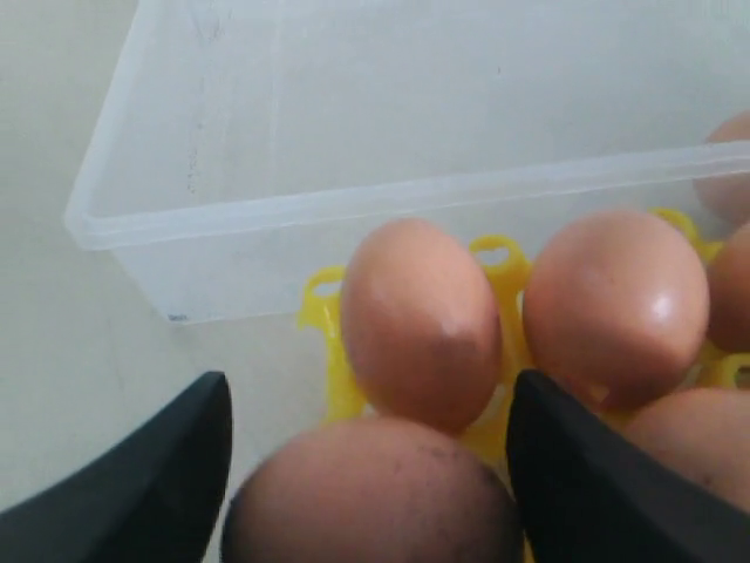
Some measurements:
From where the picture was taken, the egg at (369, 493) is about 88 mm away.
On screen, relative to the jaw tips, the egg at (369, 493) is lower.
